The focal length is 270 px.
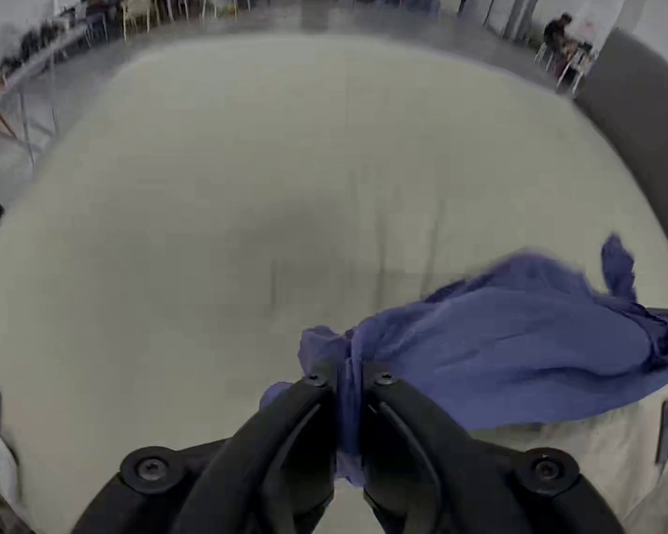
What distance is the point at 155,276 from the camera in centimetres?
27.0

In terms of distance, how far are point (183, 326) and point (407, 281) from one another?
24.9cm

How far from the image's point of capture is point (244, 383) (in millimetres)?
232

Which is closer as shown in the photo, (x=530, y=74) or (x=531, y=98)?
(x=531, y=98)

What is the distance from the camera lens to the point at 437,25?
2.766m

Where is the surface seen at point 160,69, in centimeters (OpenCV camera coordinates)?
(-51.5, -55.7, 52.1)

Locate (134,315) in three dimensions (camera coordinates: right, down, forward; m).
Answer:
(-0.226, 0.059, 0.247)

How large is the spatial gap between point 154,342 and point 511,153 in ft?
2.186

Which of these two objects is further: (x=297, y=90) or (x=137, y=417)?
(x=297, y=90)

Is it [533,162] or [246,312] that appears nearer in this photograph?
[246,312]

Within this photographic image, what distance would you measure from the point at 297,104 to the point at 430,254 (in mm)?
366

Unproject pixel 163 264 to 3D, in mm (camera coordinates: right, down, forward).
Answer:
(-203, 1, 278)

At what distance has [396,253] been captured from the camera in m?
0.308

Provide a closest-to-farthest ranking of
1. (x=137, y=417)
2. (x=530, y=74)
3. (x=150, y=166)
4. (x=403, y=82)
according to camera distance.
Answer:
(x=137, y=417)
(x=150, y=166)
(x=403, y=82)
(x=530, y=74)

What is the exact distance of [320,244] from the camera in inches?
12.00

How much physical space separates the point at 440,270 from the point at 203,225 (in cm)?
29.4

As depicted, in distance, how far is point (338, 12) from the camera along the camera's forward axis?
2.492m

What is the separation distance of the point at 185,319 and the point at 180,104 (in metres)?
0.457

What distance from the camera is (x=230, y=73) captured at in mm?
491

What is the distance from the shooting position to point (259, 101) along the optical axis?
43.4cm

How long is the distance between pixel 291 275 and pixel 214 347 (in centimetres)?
11.1

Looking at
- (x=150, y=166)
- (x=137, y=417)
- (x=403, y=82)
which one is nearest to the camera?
(x=137, y=417)

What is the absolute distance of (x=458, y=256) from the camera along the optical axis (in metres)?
0.312
